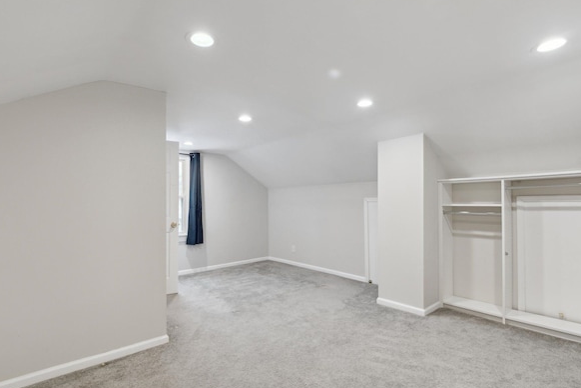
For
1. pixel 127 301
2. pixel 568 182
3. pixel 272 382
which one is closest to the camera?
pixel 272 382

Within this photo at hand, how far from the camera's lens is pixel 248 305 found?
3.66 metres

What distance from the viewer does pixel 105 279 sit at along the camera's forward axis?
2.40 meters

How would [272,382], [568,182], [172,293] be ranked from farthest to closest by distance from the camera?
[172,293], [568,182], [272,382]

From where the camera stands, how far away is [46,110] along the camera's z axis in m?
2.22

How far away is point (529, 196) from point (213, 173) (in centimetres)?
483

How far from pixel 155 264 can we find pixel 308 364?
1573 millimetres

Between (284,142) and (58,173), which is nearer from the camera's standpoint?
(58,173)

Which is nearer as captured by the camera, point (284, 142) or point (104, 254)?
point (104, 254)

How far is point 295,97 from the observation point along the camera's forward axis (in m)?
2.85

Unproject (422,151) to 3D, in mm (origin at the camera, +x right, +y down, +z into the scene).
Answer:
(1483, -474, 3317)

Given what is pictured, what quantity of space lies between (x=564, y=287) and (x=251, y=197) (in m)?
4.97

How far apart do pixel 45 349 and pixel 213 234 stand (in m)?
3.57

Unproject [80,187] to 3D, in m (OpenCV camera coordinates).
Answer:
(-1.67, -0.05, 2.33)

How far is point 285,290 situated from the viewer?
4.27 m

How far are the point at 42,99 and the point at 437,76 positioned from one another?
3030 mm

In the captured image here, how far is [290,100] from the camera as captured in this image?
115 inches

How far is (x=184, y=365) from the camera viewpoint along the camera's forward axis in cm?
230

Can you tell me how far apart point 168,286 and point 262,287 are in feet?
4.41

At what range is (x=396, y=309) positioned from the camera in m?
3.47

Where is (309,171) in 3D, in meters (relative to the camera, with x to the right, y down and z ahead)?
(0.34, -0.39, 5.17)

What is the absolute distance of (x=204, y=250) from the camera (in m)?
5.55

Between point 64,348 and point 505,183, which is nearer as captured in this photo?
point 64,348
